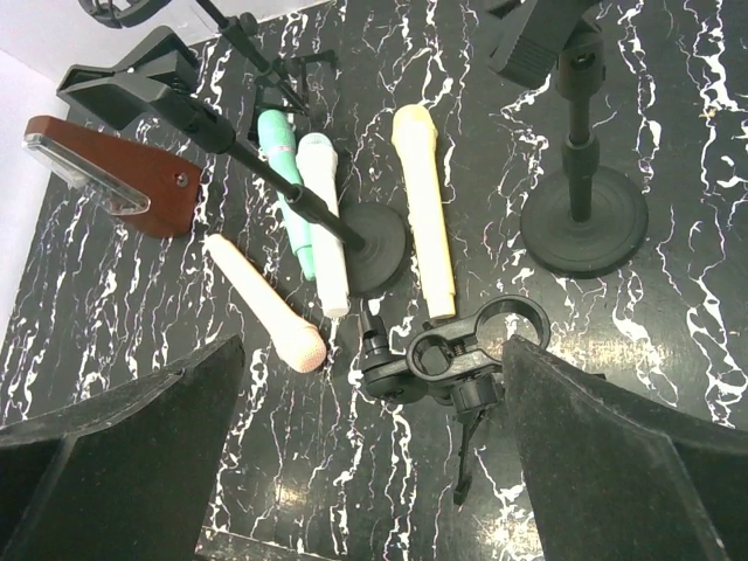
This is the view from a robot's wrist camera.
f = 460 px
Q1. Is the stand at pixel x=154, y=81 located on the left relative to the gripper in this image?
Options: Yes | No
A1. Yes

Q2. How far forward must the end effector still travel before its fingertips draw level with the stand at pixel x=154, y=81?
Options: 285 mm | 154 mm
A2. 154 mm

